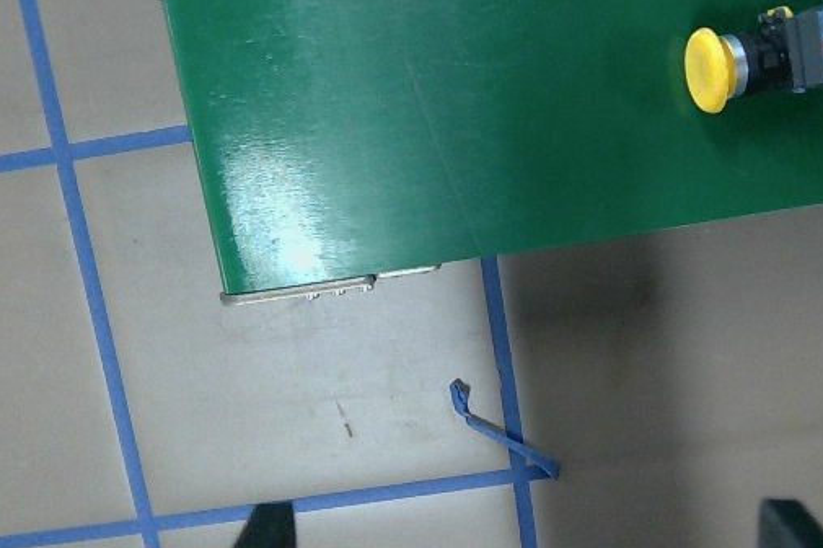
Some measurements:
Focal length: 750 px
In the wrist camera image, pointing straight at the yellow cap near (708, 54) requires the gripper to move up.
The lateral shift required before the jaws line up with the yellow cap near (708, 54) is 9.2 cm to the right.
The camera sees the yellow cap near (708, 54) at a depth of 33.5 cm.
